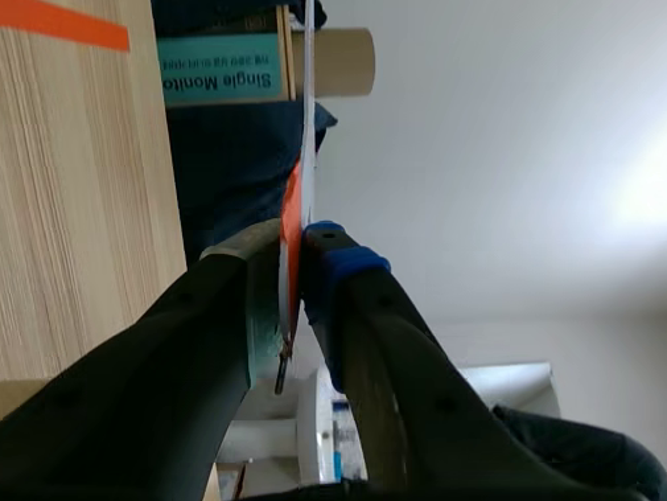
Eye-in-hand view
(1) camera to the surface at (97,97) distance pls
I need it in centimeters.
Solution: 34.8cm
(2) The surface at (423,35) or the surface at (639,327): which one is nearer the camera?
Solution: the surface at (423,35)
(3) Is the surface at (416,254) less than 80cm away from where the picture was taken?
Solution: no
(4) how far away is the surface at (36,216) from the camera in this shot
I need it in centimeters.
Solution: 28.1cm
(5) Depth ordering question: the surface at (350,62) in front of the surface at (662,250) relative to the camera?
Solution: yes
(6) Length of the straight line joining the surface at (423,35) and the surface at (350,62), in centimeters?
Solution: 63.1cm
